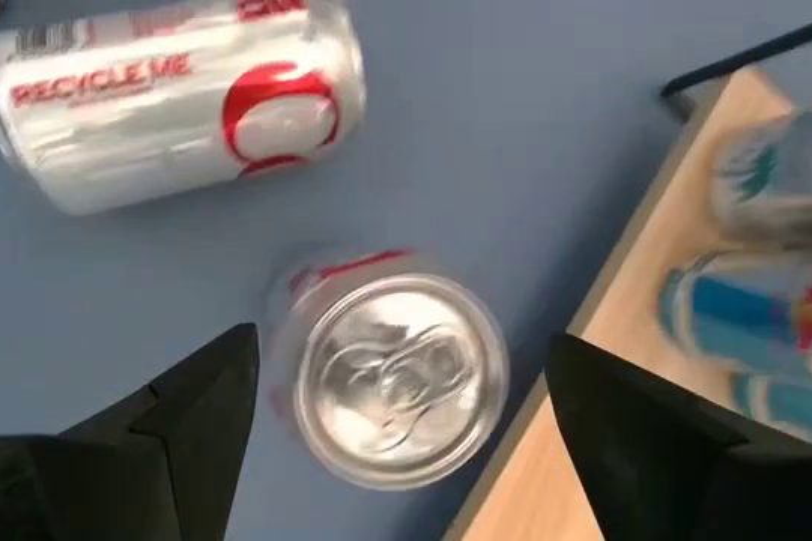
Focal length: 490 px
What is the remaining forward travel for the fingers to reach the upright can at (x=394, y=374)? Measure in cm. Digits only.
Answer:
1.9
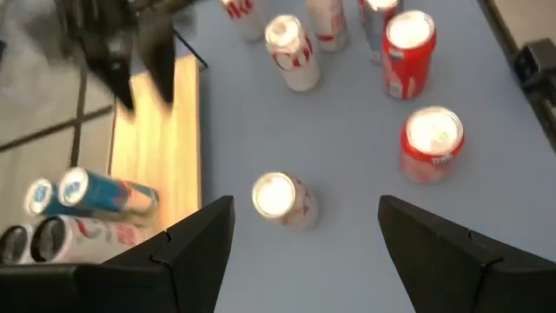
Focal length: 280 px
What is the remaining forward travel for the fingers to reach the loose can at (x=278, y=199)? Measure in cm. Digits only.
Answer:
18.7
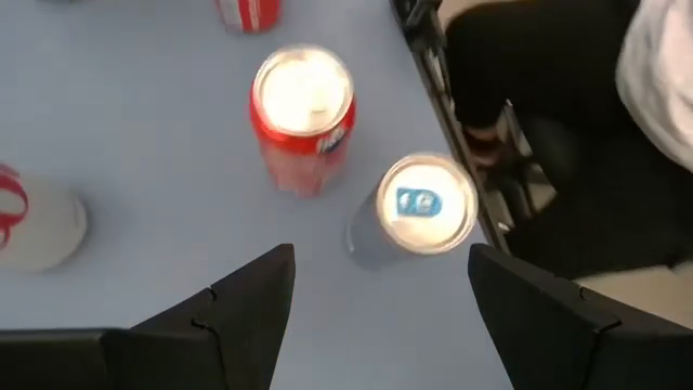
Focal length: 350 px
What is the remaining forward travel for the fingers to reach the white can at (x=39, y=221)? Measure in cm. Digits only.
Answer:
10.3
